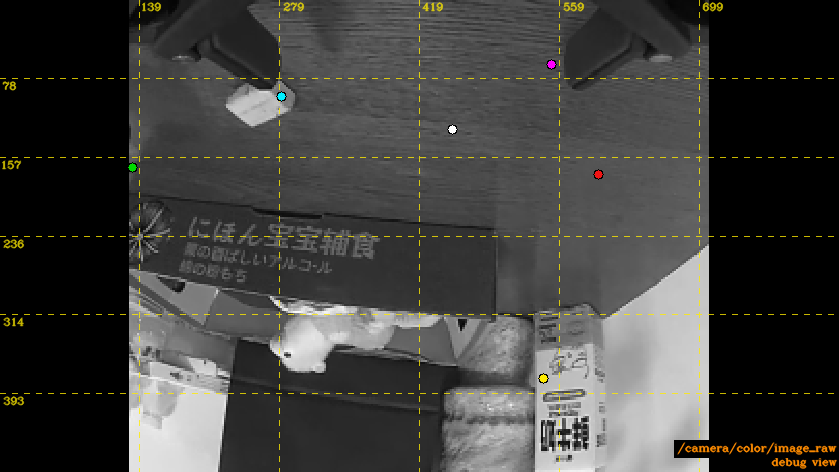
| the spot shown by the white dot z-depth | 23.7cm |
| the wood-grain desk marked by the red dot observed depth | 26.3cm |
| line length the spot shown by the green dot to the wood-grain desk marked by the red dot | 34.7cm |
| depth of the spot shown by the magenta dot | 18.6cm |
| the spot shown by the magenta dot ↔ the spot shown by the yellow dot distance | 40.8cm |
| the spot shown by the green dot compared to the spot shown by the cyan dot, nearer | The spot shown by the cyan dot |
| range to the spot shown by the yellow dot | 49.7cm |
